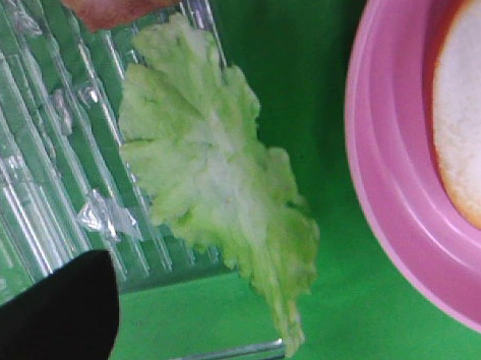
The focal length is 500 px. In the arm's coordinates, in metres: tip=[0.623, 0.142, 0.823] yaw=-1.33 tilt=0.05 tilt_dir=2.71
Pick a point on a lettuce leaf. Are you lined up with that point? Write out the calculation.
Lettuce leaf: pixel (224, 188)
Spot straight below the gripper: (302, 251)
Offset right in the picture ≈ -0.030 m
Offset up in the picture ≈ -0.011 m (as if seen from straight overhead; perspective puts the point's pixel above the landing spot)
Picture right, in the arm's axes = (cos(yaw), sin(yaw)) = (cos(-1.33), sin(-1.33)) = (0.238, -0.971)
Picture up, in the arm's axes = (-sin(yaw), cos(yaw)) = (0.971, 0.238)
Move = offset right × picture right + offset up × picture up = -0.030 × (0.238, -0.971) + (-0.011) × (0.971, 0.238) = (-0.018, 0.027) m
Goal = tip + move = (0.623, 0.142) + (-0.018, 0.027) = (0.605, 0.169) m
Length of the move = √((-0.018)² + 0.027²) = 0.032 m
Lined up (within 0.02 m)? 0.032 ≥ 0.02, so no
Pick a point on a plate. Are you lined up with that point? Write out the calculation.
Plate: pixel (442, 254)
Spot straight below the gripper: (302, 251)
Offset right in the picture ≈ 0.057 m
Offset up in the picture ≈ -0.043 m
Picture right, in the arm's axes = (cos(yaw), sin(yaw)) = (cos(-1.33), sin(-1.33)) = (0.238, -0.971)
Picture up, in the arm's axes = (-sin(yaw), cos(yaw)) = (0.971, 0.238)
Move = offset right × picture right + offset up × picture up = 0.057 × (0.238, -0.971) + (-0.043) × (0.971, 0.238) = (-0.028, -0.066) m
Goal = tip + move = (0.623, 0.142) + (-0.028, -0.066) = (0.595, 0.076) m
Length of the move = √((-0.028)² + (-0.066)²) = 0.072 m
Lined up (within 0.02 m)? 0.072 ≥ 0.02, so no
